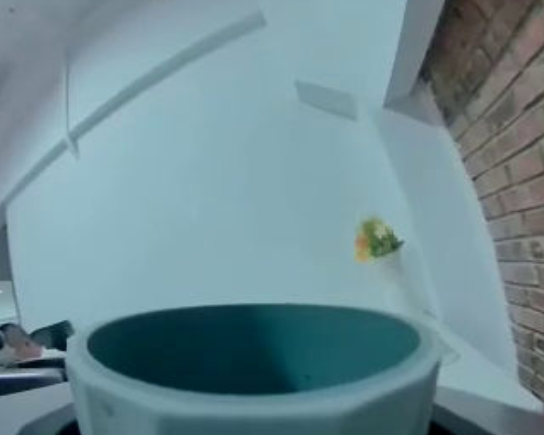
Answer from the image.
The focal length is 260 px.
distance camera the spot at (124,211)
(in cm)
111.8cm.
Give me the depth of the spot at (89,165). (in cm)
Its depth is about 122.3cm.
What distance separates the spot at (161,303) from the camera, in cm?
The spot at (161,303) sits about 101.0cm away.
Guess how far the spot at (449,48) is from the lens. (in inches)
The depth is 19.8in.
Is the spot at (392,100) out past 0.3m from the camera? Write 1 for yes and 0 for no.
1
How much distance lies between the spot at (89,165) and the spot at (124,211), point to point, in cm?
About 40.7cm.
